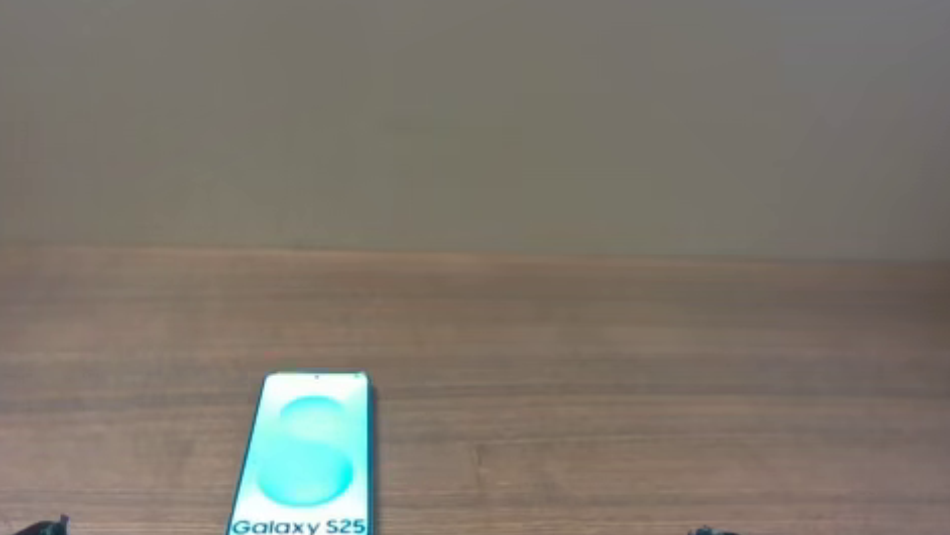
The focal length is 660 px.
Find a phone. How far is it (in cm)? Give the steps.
Position in the image: (305, 487)
Endpoints: (243, 464), (372, 464)
Size in the image = 372 − 243 = 129 px
Actual size ≈ 6.9 cm
Distance = focal length × actual size ÷ size in the image = 660 × 6.9 ÷ 129 = 35.3 cm
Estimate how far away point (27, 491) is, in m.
0.336
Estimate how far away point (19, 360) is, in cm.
43.9
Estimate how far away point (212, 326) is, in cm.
48.9
